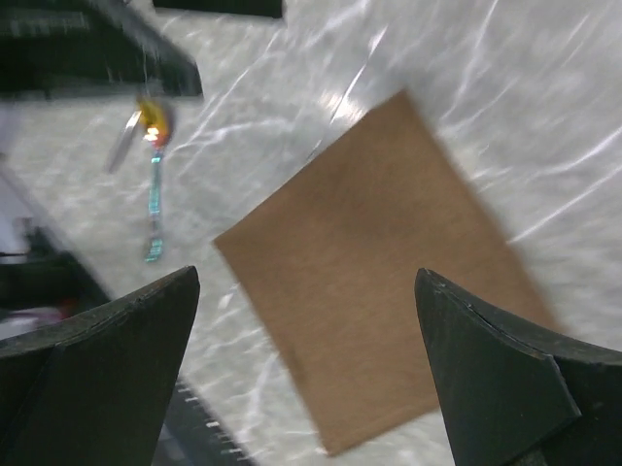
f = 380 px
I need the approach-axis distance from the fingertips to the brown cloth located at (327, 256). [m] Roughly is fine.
0.13 m
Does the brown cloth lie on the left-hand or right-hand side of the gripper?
Right
